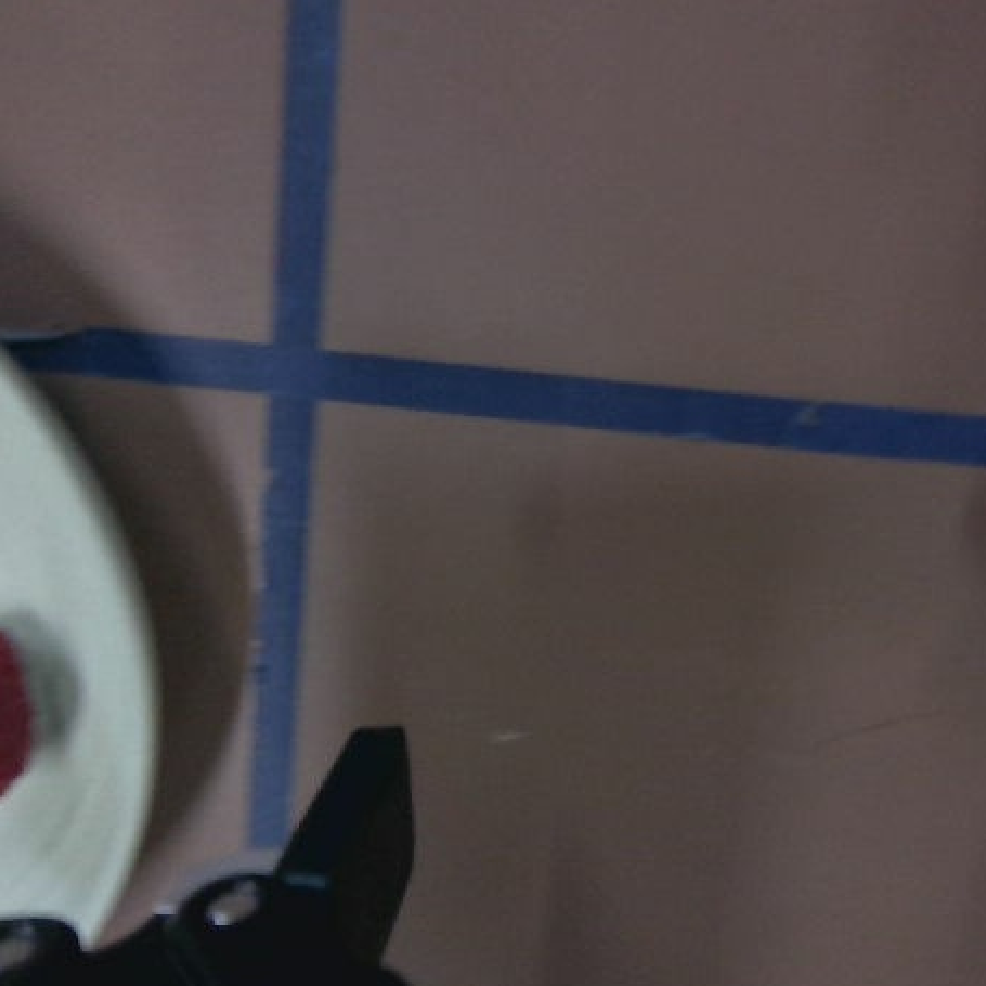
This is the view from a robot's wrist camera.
Please state the horizontal and vertical adjustment that aligns the gripper's axis with the plate at <24, 547>. Use centimeters. Roughly is fine.
About 13 cm left and 2 cm up.
How far forward until the jaws are level with the plate at <24, 547> (centimeters)? Roughly is fine.
Close to 4 cm.
